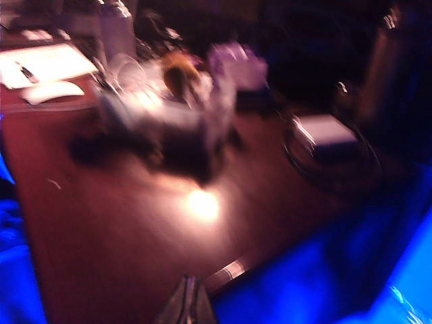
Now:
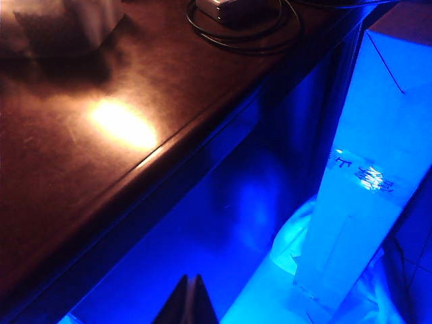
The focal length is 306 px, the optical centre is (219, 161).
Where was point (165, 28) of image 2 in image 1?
[263, 147]
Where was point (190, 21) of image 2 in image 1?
[285, 149]
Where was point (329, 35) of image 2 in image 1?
[406, 188]
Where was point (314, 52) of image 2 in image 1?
[389, 201]
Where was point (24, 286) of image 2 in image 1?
out of view
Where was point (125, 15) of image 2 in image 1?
[233, 126]
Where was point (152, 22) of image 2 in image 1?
[254, 139]
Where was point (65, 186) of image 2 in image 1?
[172, 276]
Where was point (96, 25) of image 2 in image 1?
[213, 138]
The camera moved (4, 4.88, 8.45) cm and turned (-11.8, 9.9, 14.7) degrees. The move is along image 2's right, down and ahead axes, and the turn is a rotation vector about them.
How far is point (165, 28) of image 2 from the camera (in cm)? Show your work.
Match in image 1: (263, 147)
Lens distortion: small
With the camera's turn undone = (263, 147) rotated by (11.8, -9.9, -14.7) degrees = (197, 79)
Parallax in y = 79 - 28 = 51 px
Pixels from centre = 79 - 161 = -82 px
Depth = (focal length * move down - pixels from centre * move ahead) / parallax = (306 * 4.88 - (-82) * 8.45) / 51 = (1493.28 - (-692.9)) / 51 = 2186.18 / 51 = 42.9 cm
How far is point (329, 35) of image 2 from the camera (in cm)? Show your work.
Match in image 1: (406, 188)
Lens distortion: small
With the camera's turn undone = (406, 188) rotated by (11.8, -9.9, -14.7) degrees = (336, 87)
Parallax in y = 87 - 35 = 52 px
Pixels from centre = 87 - 161 = -74 px
Depth = (focal length * move down - pixels from centre * move ahead) / parallax = (306 * 4.88 - (-74) * 8.45) / 52 = (1493.28 - (-625.3)) / 52 = 2118.58 / 52 = 40.7 cm
